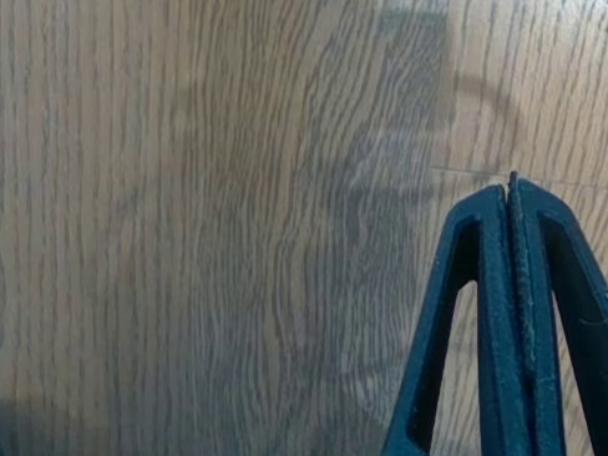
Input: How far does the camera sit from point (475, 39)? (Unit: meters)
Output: It's about 0.388m away.
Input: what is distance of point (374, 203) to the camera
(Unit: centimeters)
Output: About 42.8cm.
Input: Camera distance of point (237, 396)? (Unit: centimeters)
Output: Around 48.7cm.
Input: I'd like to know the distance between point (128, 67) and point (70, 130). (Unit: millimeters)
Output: About 49mm apart.
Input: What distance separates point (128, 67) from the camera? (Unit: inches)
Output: The depth is 16.9in.
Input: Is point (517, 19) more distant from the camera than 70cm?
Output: No.
